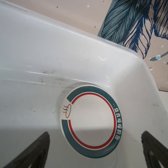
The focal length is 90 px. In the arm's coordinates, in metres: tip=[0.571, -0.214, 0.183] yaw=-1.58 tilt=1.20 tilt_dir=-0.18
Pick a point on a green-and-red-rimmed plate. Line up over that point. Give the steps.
Green-and-red-rimmed plate: at (89, 120)
Where the gripper would land: (64, 153)
Error right in the image ≈ 0.051 m
Error up in the image ≈ 0.067 m
Image right, in the arm's axes = (cos(yaw), sin(yaw)) = (cos(-1.58), sin(-1.58)) = (-0.009, -1.000)
Image up, in the arm's axes = (-sin(yaw), cos(yaw)) = (1.000, -0.009)
Move = error right · image right + error up · image up = 0.051 · (-0.009, -1.000) + 0.067 · (1.000, -0.009) = (0.067, -0.052) m
Goal = tip + move = (0.571, -0.214) + (0.067, -0.052) = (0.638, -0.266) m
Distance to move = √(0.067² + (-0.052)²) = 0.085 m
Lined up before the move (within 0.02 m)? 0.085 ≥ 0.02, so no
